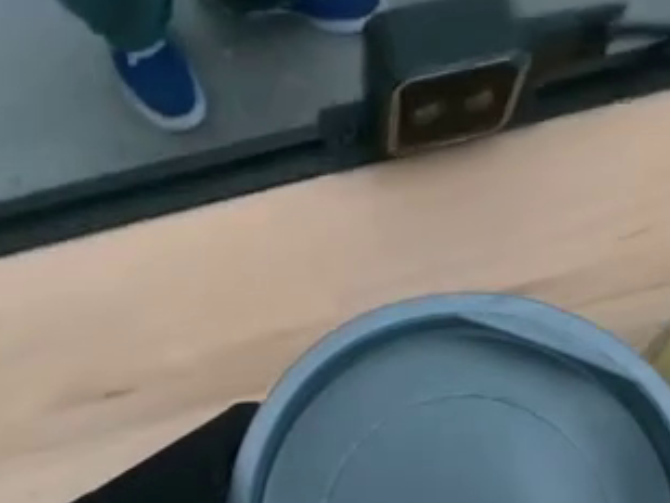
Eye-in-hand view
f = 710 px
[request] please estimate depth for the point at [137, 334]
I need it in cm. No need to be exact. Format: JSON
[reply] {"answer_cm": 24}
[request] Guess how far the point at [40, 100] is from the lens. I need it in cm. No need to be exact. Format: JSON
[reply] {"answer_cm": 116}
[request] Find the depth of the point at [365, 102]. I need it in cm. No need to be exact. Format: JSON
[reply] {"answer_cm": 25}
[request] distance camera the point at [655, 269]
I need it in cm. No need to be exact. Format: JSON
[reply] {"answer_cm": 23}
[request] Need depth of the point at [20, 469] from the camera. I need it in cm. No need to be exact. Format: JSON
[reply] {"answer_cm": 23}
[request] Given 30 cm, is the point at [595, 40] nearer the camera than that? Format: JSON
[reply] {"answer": true}
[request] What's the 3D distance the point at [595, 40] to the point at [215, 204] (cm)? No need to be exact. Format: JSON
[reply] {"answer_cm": 14}
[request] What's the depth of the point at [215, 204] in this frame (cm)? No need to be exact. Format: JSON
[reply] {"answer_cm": 25}
